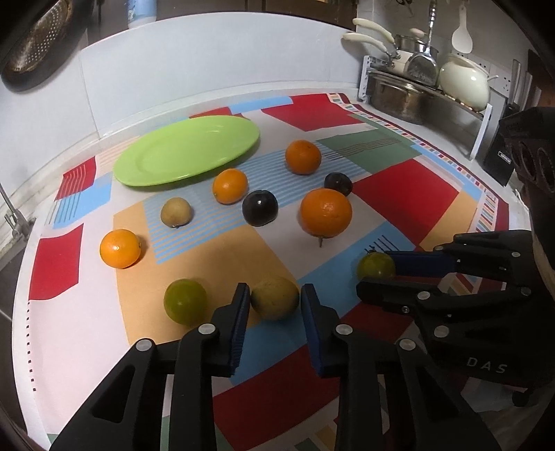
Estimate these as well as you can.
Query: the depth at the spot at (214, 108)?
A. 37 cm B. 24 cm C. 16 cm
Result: A. 37 cm
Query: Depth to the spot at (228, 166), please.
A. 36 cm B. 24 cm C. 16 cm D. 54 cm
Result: B. 24 cm
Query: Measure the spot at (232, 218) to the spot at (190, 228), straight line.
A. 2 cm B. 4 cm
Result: B. 4 cm
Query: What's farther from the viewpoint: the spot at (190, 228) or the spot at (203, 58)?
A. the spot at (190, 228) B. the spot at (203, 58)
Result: B. the spot at (203, 58)
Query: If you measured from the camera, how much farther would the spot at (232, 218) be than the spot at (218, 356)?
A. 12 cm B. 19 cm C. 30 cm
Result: A. 12 cm
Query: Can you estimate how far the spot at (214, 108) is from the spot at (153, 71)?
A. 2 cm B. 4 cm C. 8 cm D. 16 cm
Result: D. 16 cm
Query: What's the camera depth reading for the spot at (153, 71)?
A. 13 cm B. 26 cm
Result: B. 26 cm
